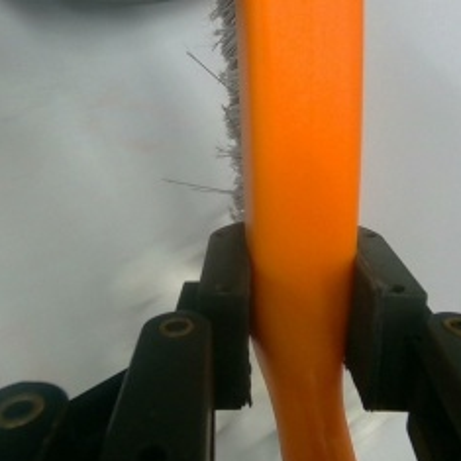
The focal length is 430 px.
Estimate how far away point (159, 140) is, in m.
0.24
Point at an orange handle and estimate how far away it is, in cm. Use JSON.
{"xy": [299, 34], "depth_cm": 7.7}
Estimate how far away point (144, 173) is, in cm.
24.1
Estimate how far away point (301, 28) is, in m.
0.08
